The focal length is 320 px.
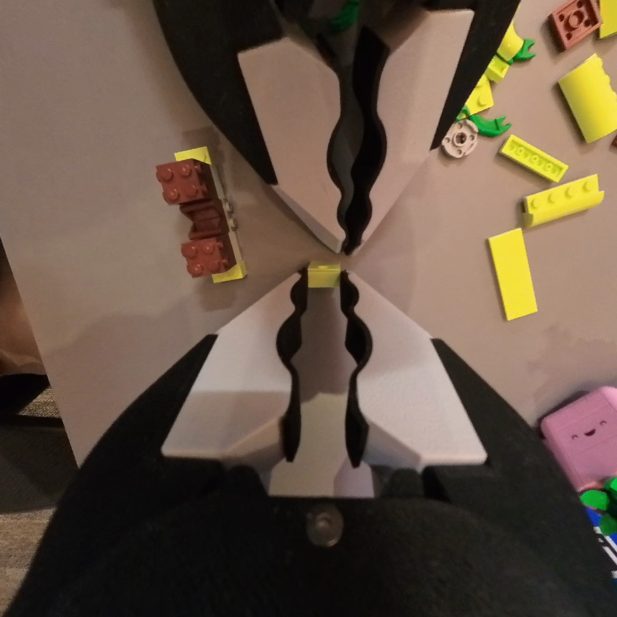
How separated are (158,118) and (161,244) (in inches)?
2.41

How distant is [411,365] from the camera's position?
83mm

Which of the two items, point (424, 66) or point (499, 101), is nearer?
point (424, 66)

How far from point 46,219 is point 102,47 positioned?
9.0 cm

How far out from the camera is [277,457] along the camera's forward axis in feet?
0.25

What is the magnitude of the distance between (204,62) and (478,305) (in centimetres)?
16.5

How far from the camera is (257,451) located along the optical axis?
2.68 inches

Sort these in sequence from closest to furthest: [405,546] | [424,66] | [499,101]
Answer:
[405,546]
[424,66]
[499,101]

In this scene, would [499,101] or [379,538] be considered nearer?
[379,538]

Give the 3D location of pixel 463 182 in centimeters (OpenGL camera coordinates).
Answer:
(7.8, 6.3, -15.5)

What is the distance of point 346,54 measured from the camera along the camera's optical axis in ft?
0.46

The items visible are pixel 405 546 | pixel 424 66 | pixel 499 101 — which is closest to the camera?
pixel 405 546

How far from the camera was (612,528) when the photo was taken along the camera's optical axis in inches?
5.80

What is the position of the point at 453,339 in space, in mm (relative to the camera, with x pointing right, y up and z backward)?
(85, -18, -182)

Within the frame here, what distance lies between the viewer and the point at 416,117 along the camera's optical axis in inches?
3.95

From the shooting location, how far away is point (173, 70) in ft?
0.49

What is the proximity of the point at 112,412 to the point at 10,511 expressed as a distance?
161mm

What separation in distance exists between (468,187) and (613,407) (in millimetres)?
137

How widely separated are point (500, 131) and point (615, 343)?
138 millimetres

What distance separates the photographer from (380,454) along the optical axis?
0.07m

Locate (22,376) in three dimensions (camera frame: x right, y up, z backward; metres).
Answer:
(-0.312, -0.074, -0.374)

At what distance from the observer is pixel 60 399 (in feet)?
0.71

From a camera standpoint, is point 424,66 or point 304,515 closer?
point 304,515
